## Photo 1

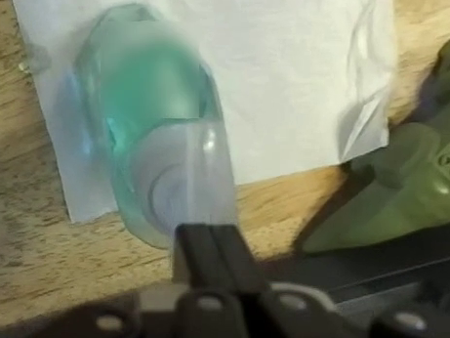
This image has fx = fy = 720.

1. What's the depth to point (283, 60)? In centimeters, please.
34.3 centimetres
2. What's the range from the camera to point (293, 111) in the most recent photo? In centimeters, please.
35.3 centimetres
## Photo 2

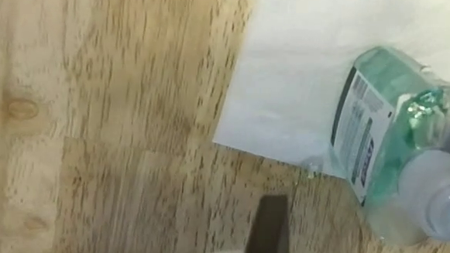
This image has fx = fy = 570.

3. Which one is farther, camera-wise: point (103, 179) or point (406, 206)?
Point (103, 179)
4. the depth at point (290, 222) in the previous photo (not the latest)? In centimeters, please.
37.5 centimetres
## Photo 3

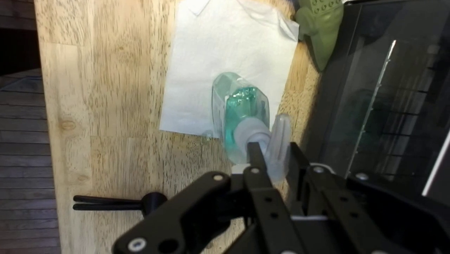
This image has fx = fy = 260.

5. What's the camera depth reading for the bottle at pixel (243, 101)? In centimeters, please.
20.1 centimetres
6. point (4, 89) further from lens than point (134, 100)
Yes
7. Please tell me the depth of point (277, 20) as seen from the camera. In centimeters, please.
29.5 centimetres
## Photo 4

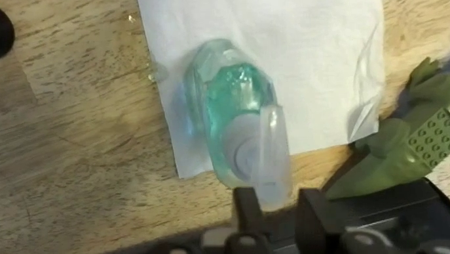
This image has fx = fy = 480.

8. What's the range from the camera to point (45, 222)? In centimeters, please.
37.6 centimetres
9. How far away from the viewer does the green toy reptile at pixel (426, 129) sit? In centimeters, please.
33.2 centimetres
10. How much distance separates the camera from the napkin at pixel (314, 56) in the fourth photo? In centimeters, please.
35.7 centimetres
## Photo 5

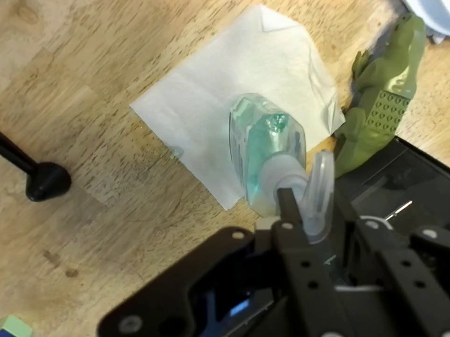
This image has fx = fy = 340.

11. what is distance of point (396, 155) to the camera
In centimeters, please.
31.2 centimetres
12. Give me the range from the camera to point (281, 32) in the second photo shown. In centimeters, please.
31.0 centimetres
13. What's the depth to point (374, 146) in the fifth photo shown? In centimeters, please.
30.1 centimetres
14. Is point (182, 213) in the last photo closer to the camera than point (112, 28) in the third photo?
No
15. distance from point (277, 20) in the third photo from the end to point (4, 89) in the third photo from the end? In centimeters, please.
123.1 centimetres
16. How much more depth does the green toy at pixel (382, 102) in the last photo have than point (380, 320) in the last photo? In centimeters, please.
20.5 centimetres
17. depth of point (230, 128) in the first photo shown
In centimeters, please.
34.9 centimetres
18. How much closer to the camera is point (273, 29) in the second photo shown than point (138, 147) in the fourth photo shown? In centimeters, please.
5.5 centimetres
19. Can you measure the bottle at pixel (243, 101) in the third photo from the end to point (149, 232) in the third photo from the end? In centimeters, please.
13.3 centimetres
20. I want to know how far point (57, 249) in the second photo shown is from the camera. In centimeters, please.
35.3 centimetres
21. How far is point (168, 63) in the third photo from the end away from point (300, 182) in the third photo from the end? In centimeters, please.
21.0 centimetres
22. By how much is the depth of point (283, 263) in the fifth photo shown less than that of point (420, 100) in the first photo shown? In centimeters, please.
26.9 centimetres
